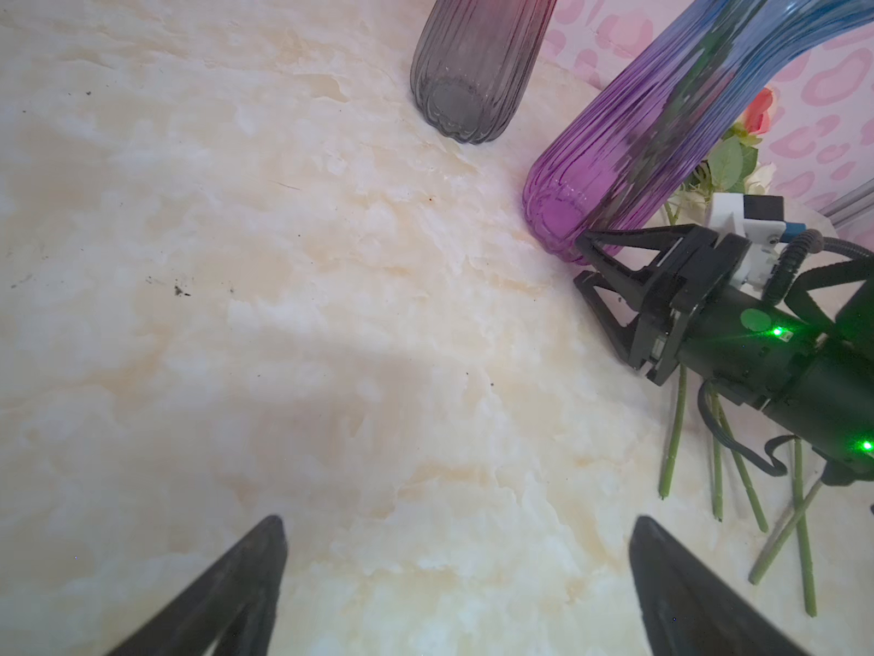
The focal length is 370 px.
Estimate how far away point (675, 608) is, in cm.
7.7
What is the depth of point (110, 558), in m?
0.15
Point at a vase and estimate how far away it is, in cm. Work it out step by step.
Position in the image: (630, 148)
Edge pixels: (657, 38), (729, 125)
Apparent size = √((729 − 657)² + (125 − 38)²) = 113 px
Physical size ≈ 7.6 cm
Distance = focal length × physical size ÷ apparent size = 370 × 7.6 ÷ 113 = 24.9 cm
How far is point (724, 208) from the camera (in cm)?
28.0
